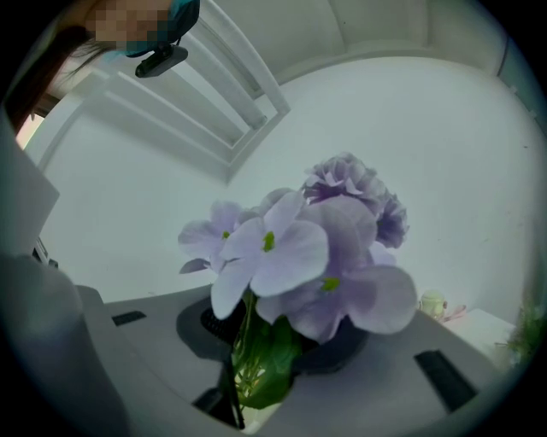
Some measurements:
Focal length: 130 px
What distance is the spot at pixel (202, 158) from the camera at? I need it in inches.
27.9
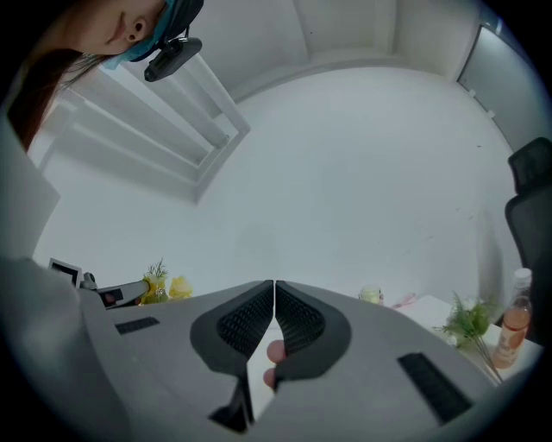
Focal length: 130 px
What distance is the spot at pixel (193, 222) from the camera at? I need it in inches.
32.0
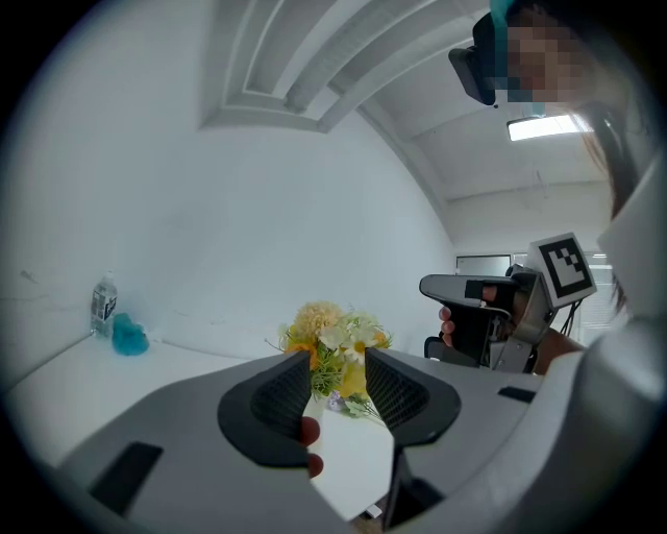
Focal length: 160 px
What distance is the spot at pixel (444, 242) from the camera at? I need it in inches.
79.6
